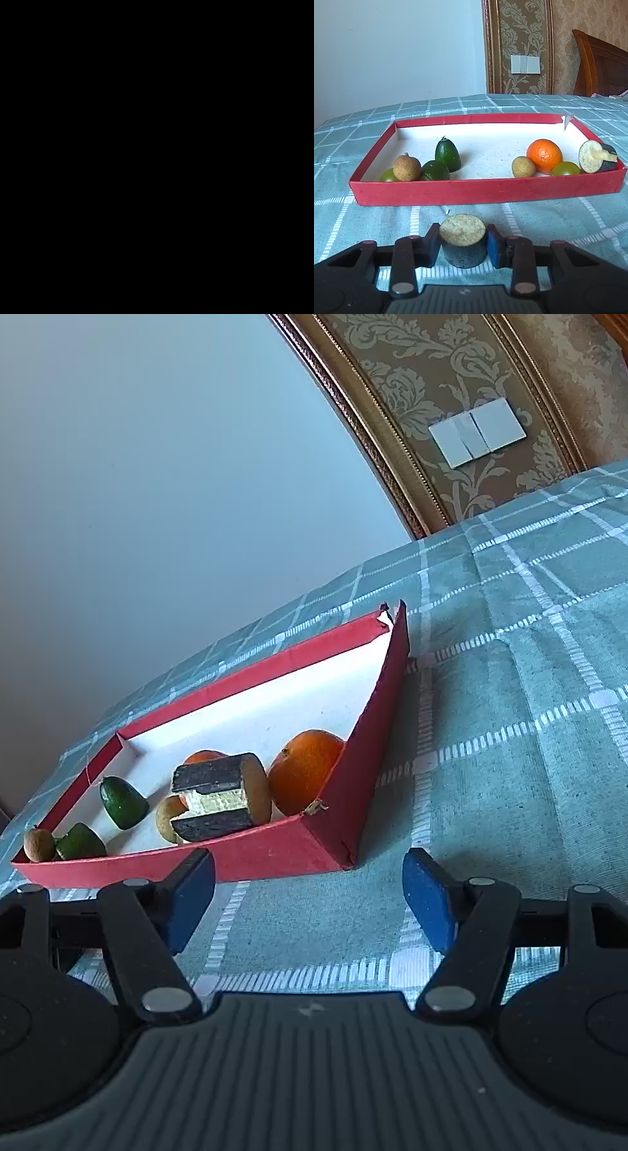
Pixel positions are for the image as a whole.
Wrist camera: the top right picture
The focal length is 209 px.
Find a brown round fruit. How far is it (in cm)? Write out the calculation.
Pixel: (407, 168)
Edge pixels: (392, 167), (421, 167)
Span in the image = 421 - 392 = 29 px
Physical span ~ 2.7 cm
Depth = focal length * physical span / span in the image = 209 * 2.7 / 29 = 19.5 cm
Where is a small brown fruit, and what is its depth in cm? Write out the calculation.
Pixel: (523, 167)
Edge pixels: (511, 167), (535, 166)
Span in the image = sqrt((535 - 511)**2 + (167 - 166)**2) = 24 px
Physical span ~ 2.7 cm
Depth = focal length * physical span / span in the image = 209 * 2.7 / 24 = 23.5 cm
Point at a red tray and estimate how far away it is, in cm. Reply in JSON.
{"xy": [485, 191], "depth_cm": 19.3}
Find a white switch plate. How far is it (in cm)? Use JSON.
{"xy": [525, 64], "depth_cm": 84.1}
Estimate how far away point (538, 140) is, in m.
0.233
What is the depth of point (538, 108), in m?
0.499
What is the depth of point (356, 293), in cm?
5.2
